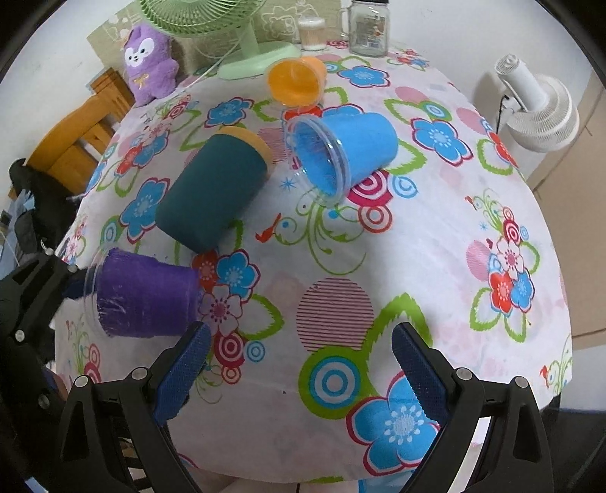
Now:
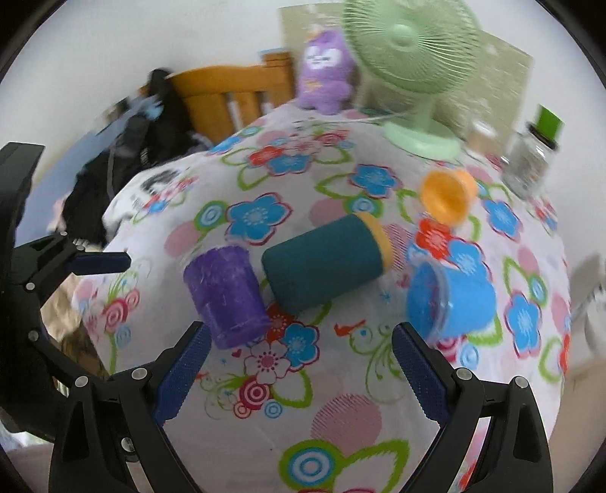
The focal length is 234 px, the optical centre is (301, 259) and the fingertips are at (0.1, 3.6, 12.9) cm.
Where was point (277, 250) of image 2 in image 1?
[163, 206]
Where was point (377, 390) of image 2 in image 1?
[335, 263]
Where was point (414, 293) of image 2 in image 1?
[308, 165]
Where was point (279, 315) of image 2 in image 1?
[204, 263]
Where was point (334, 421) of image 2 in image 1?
[317, 320]
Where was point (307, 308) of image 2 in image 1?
[220, 239]
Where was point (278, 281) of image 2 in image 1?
[179, 233]
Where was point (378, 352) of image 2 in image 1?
[311, 230]
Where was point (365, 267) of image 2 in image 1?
[247, 169]
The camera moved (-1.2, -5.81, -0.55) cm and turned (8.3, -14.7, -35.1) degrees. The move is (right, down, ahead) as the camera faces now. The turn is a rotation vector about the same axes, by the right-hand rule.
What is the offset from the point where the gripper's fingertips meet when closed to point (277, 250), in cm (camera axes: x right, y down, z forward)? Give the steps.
In image 1: (163, 206)
Lens distortion: too large to triangulate
Estimated depth ≈ 20.5 cm
Right of the camera = (x - centre x) × depth / focal length = (277 - 301) × 20.5 / 234 = -2.1 cm
Down from the camera = (y - centre y) × depth / focal length = (250 - 259) × 20.5 / 234 = -0.8 cm
From the fingertips = (right, down, depth) - fingertips = (-2.1, -0.8, 20.5) - (0.1, 3.6, 12.9) = (-2.2, -4.4, 7.6) cm
Between the fingers? no
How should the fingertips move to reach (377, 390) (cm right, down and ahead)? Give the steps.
In image 1: (335, 263)
Lens distortion: too large to triangulate
Estimated depth ≈ 17.4 cm
Right of the camera ≈ 6.7 cm
Down from the camera ≈ 11.4 cm
From the fingertips = (right, down, depth) - fingertips = (6.7, 11.4, 17.4) - (0.1, 3.6, 12.9) = (6.6, 7.8, 4.5) cm
Between the fingers? no
